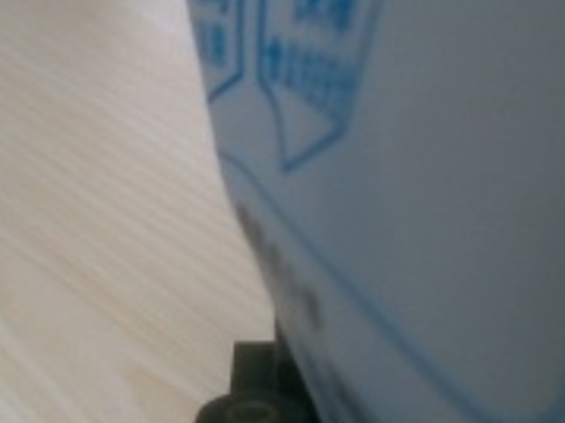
Q: Check if the point at (11, 1) is closer to camera than the point at (127, 269).
A: No.
Q: distance camera the point at (108, 4)
A: Roughly 46.0 centimetres.
Q: Which is at a greater distance from the camera, the point at (39, 408) or the point at (206, 266)?
A: The point at (206, 266).
Q: If you measured straight from the point at (127, 269) to the point at (108, 4) with a ruler, what would you get?
A: Roughly 27.5 centimetres.
Q: Find out if the point at (83, 250) is farther than 20 centimetres from the camera
A: Yes.
Q: What depth would a depth sensor at the camera report for the point at (14, 301)?
A: Roughly 21.2 centimetres.
